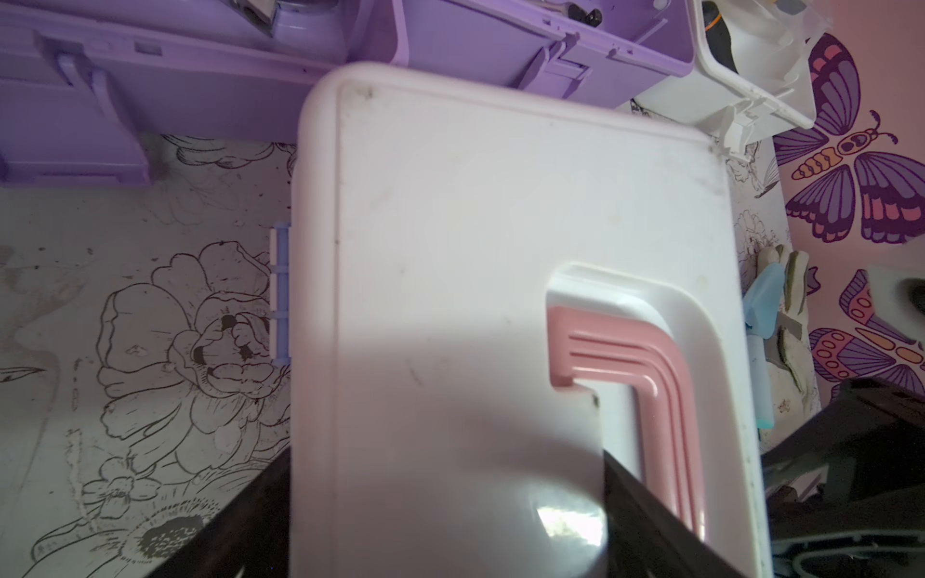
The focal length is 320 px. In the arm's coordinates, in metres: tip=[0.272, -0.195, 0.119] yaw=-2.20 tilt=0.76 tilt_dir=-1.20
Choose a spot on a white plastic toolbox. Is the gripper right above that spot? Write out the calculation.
White plastic toolbox: at (486, 207)
Spot straight below the gripper: (448, 466)
Offset right in the image ≈ -0.003 m
Offset up in the image ≈ 0.066 m
Image right, in the arm's axes = (cos(yaw), sin(yaw)) = (cos(-2.20), sin(-2.20)) = (-0.589, -0.808)
Image up, in the arm's axes = (-sin(yaw), cos(yaw)) = (0.808, -0.589)
Move = offset right * image right + offset up * image up = -0.003 * (-0.589, -0.808) + 0.066 * (0.808, -0.589) = (0.055, -0.036) m
New position = tip + move = (0.272, -0.195) + (0.055, -0.036) = (0.327, -0.231) m
Length of the move = sqrt(0.055^2 + (-0.036)^2) = 0.066 m
Lined up (within 0.02 m)? 0.066 >= 0.02, so no
